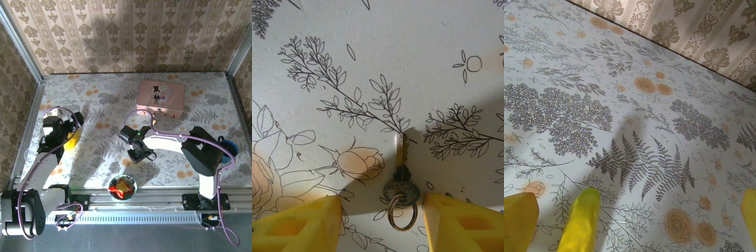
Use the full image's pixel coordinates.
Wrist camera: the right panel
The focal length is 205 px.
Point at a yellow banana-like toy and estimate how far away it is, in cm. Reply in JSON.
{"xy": [581, 220], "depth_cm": 16.4}
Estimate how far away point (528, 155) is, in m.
0.233
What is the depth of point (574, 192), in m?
0.230
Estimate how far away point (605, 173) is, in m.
0.257
